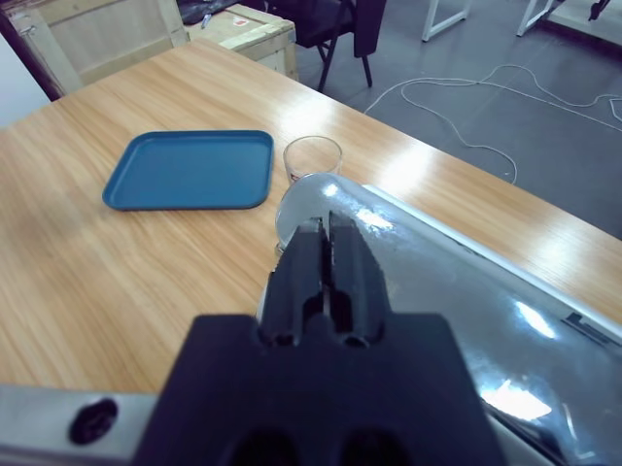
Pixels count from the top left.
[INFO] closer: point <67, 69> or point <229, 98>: point <229, 98>
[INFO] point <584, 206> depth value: 1399 millimeters
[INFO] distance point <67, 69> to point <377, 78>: 1910 millimeters
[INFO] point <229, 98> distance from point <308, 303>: 601 millimeters
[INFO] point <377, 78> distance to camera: 2070 millimeters
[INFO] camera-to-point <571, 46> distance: 2402 millimeters
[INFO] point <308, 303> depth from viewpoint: 74 millimeters
